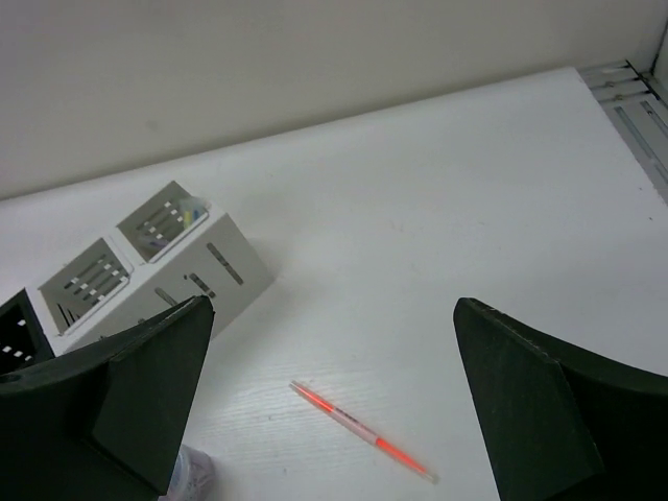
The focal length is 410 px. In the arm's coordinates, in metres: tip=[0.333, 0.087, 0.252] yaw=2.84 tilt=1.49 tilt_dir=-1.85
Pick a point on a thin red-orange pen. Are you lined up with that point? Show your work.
Thin red-orange pen: at (337, 414)
Going straight down, the gripper lands at: (411, 443)
Gap right in the image ≈ -0.064 m
Gap up in the image ≈ 0.026 m
Image right, in the arm's axes = (cos(yaw), sin(yaw)) = (cos(2.84), sin(2.84)) = (-0.955, 0.297)
Image up, in the arm's axes = (-sin(yaw), cos(yaw)) = (-0.297, -0.955)
Move = gap right × image right + gap up × image up = -0.064 × (-0.955, 0.297) + 0.026 × (-0.297, -0.955) = (0.053, -0.044) m
New position = tip + move = (0.333, 0.087) + (0.053, -0.044) = (0.386, 0.043) m
Distance to move = √(0.053² + (-0.044)²) = 0.069 m
Lined up (within 0.02 m)? 0.069 ≥ 0.02, so no
